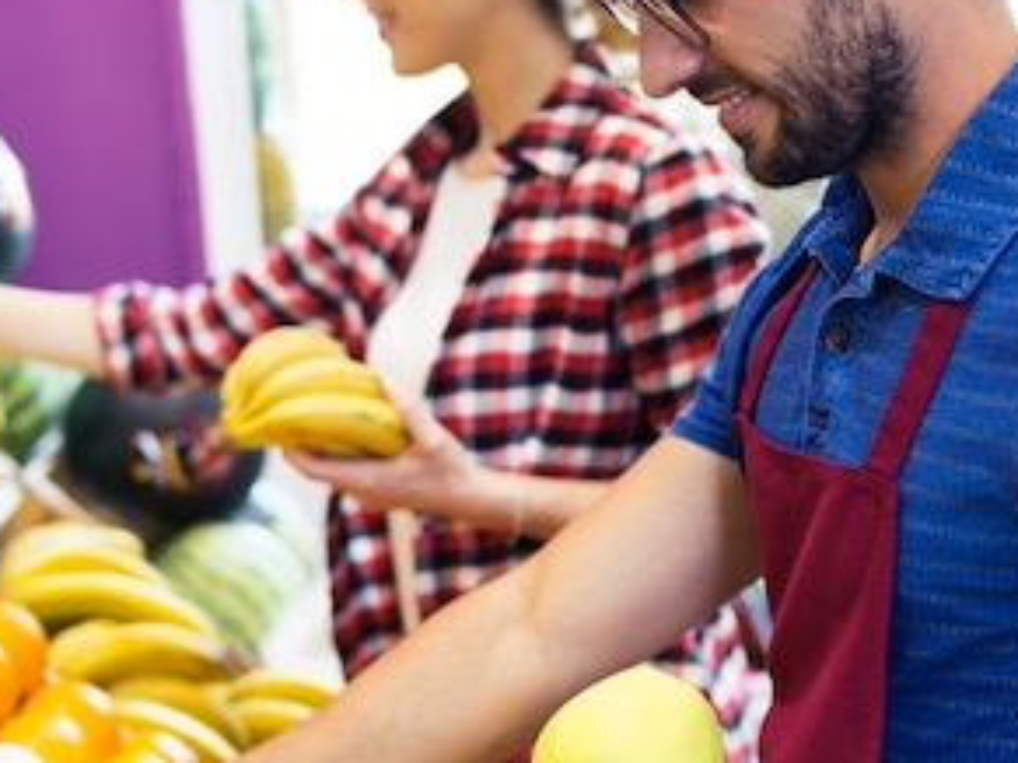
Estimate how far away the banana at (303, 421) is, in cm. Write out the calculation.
Edges: (222, 423), (408, 442)
Physical size ≈ 20.6 cm
Size in the image = √((408 - 222)² + (442 - 423)²) = 187 px
Focal length ≈ 1950 px
Distance from the camera = focal length · physical size / size in the image = 1950 · 20.6 / 187 = 214.8 cm
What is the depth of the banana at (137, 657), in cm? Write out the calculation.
Edges: (48, 653), (228, 653)
Physical size ≈ 23.8 cm
Size in the image = 228 - 48 = 180 px
Distance from the camera = focal length · physical size / size in the image = 1950 · 23.8 / 180 = 257.8 cm
